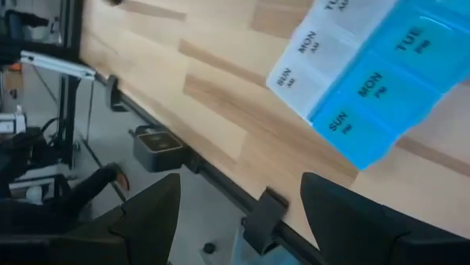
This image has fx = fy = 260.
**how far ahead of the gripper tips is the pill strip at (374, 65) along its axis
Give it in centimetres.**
4.9 cm

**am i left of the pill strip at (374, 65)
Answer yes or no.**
yes

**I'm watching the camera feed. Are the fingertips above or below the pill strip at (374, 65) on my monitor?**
below

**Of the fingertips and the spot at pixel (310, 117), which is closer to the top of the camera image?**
the spot at pixel (310, 117)

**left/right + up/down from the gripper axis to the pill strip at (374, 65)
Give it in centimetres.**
right 7.6 cm and up 4.3 cm

